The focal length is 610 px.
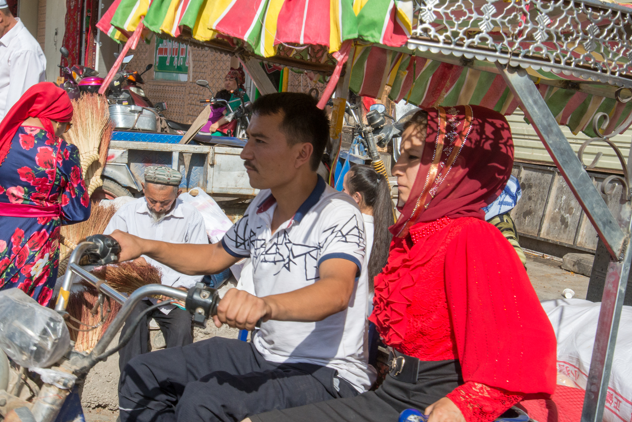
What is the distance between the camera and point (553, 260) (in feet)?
23.8

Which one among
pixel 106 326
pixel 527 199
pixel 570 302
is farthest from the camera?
pixel 527 199

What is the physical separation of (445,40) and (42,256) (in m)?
2.65

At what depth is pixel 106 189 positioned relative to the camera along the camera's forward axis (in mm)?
5942

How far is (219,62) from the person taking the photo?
1157 centimetres

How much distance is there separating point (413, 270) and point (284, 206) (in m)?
0.60

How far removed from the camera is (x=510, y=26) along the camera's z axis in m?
1.70

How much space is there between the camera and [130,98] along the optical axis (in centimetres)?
782

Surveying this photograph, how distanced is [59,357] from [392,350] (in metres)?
1.05

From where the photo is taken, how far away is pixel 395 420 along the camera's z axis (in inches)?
73.0

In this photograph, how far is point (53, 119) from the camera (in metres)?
3.34

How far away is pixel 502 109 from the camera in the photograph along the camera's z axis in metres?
3.12

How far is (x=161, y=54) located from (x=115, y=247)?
11.6 m

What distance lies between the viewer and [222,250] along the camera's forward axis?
253 cm

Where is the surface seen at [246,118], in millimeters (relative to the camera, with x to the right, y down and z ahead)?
(-940, -1247, 8173)

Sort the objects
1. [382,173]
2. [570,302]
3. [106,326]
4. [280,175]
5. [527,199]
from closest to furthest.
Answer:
[280,175] → [570,302] → [106,326] → [382,173] → [527,199]

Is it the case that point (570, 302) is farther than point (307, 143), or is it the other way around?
point (570, 302)

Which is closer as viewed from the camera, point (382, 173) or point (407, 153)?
point (407, 153)

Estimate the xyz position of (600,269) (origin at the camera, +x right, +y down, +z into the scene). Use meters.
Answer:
(1.87, 0.38, 4.01)

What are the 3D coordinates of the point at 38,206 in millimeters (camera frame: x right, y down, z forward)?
(-1525, -25, 3320)

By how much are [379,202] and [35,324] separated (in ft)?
9.71

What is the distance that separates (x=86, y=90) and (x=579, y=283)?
6.15 m

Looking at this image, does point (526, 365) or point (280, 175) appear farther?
point (280, 175)
